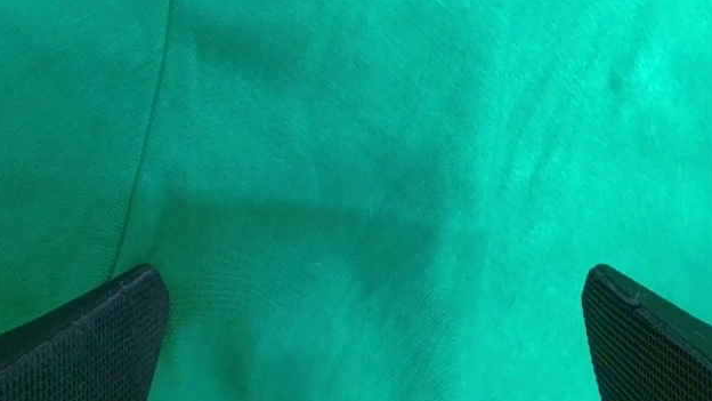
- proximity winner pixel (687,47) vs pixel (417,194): pixel (417,194)
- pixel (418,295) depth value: 0.190m
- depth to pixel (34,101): 0.140m
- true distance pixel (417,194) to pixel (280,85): 0.045m
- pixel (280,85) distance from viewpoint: 0.162m
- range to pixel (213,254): 0.164m
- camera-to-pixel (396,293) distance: 0.187m
